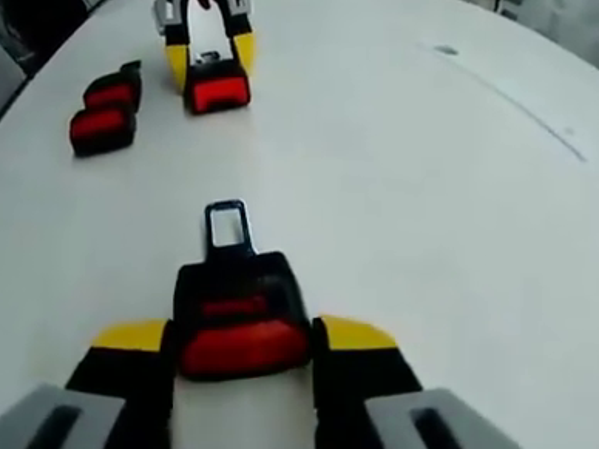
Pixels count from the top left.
<question>From the camera, how far is the surface at (x=28, y=392)?</question>
<answer>Depth: 94mm.</answer>
<question>With the surface at (x=233, y=334) as zero, what's the depth of the surface at (x=473, y=36)?</question>
<answer>368mm more distance.</answer>
<question>Let me know the depth of the surface at (x=246, y=20).</question>
<answer>Depth: 256mm.</answer>
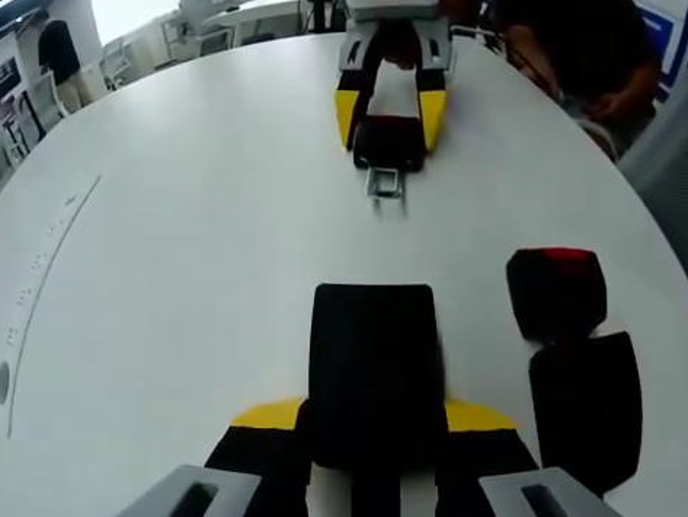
<question>From the camera, how far is the surface at (x=287, y=88)?</question>
<answer>Depth: 323mm.</answer>
<question>With the surface at (x=154, y=447) as zero, what's the depth of the surface at (x=245, y=207)?</question>
<answer>90mm more distance.</answer>
<question>Let me know the depth of the surface at (x=310, y=93).</question>
<answer>Depth: 306mm.</answer>
